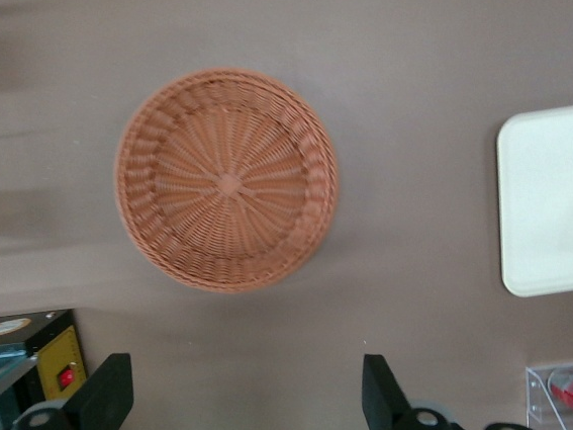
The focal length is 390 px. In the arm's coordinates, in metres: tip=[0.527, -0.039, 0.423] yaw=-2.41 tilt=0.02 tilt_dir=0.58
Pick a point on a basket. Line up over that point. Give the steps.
Basket: at (226, 166)
Spot straight below the gripper: (276, 225)
Offset right in the picture ≈ -0.069 m
Offset up in the picture ≈ 0.085 m
Picture right, in the arm's axes = (cos(yaw), sin(yaw)) = (cos(-2.41), sin(-2.41)) = (-0.744, -0.668)
Picture up, in the arm's axes = (-sin(yaw), cos(yaw)) = (0.668, -0.744)
Move = offset right × picture right + offset up × picture up = -0.069 × (-0.744, -0.668) + 0.085 × (0.668, -0.744) = (0.108, -0.017) m
Goal = tip + move = (0.527, -0.039) + (0.108, -0.017) = (0.635, -0.056) m
Distance to move = √(0.108² + (-0.017)²) = 0.109 m
Lined up before the move (within 0.02 m)? 0.109 ≥ 0.02, so no
